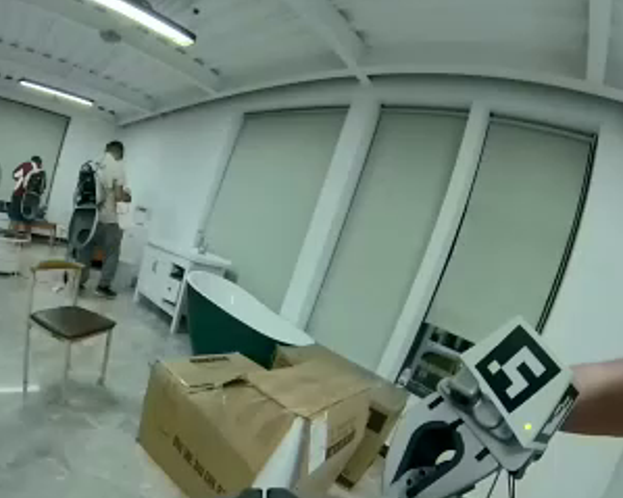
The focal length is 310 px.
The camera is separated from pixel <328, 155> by 2.98 m.
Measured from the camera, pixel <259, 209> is 3.29 m away.
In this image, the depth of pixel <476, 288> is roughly 2.08 m.
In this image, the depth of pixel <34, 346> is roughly 1.54 m.
